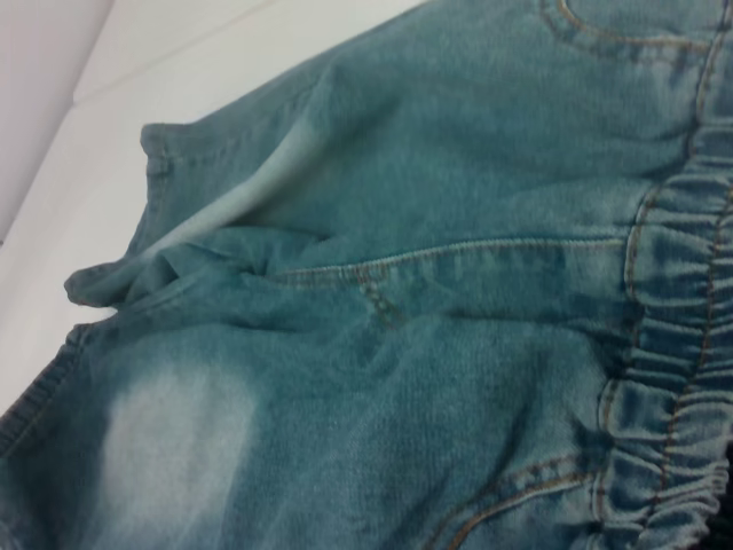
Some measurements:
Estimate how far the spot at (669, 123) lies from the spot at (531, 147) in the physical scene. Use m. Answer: 0.056 m
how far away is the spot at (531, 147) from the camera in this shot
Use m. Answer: 0.287 m
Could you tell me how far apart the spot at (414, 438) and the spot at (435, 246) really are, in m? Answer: 0.087 m
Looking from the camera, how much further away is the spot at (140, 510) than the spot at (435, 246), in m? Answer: 0.087 m
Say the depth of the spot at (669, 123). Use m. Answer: 0.246 m
